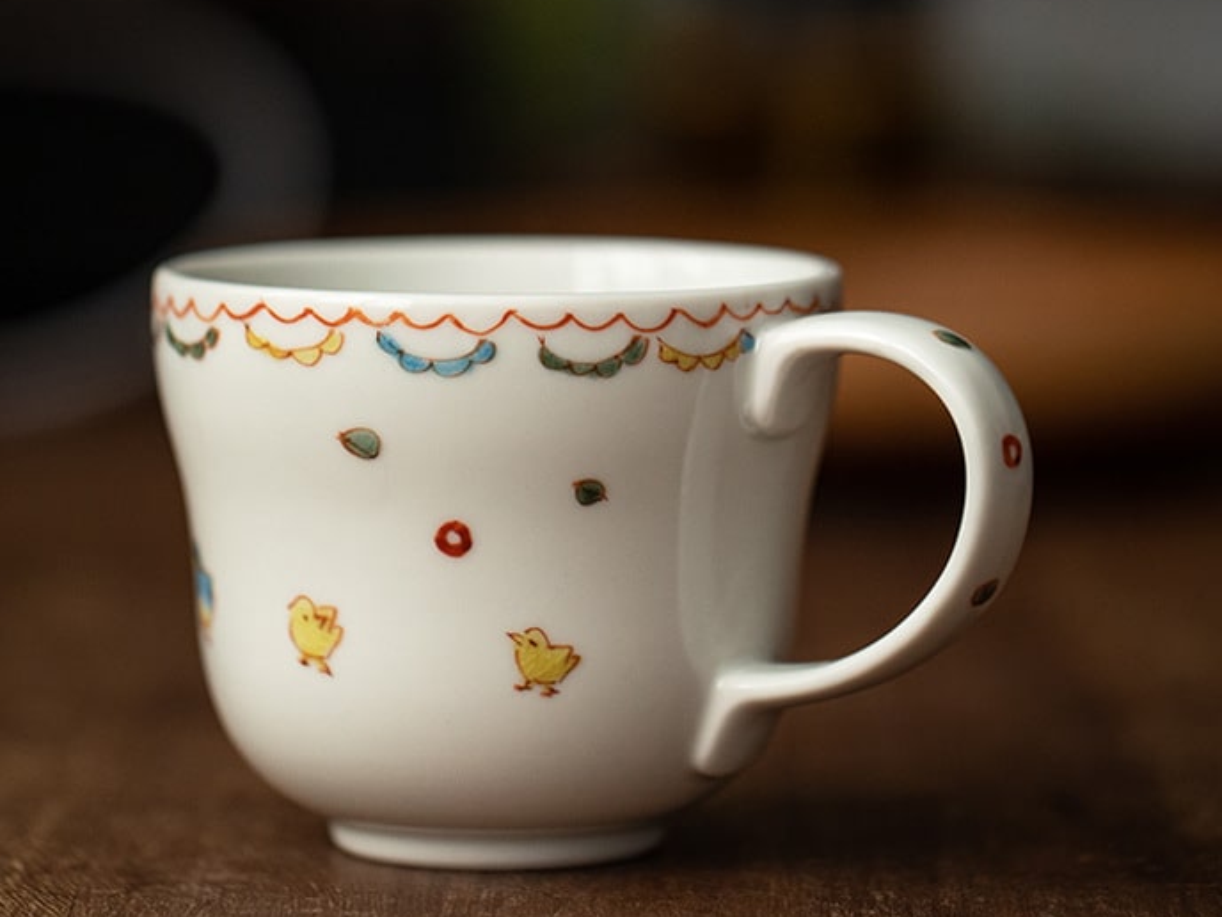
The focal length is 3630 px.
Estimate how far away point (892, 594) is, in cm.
63.2
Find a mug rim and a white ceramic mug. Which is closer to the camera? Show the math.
Mug rim: pixel (510, 271), depth ≈ 47.8 cm
White ceramic mug: pixel (530, 521), depth ≈ 42.6 cm
Depths: 42.6 < 47.8
Closer: white ceramic mug
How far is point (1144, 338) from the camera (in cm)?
71.4
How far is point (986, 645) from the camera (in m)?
0.58
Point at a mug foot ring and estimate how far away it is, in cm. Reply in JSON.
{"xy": [492, 846], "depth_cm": 44.0}
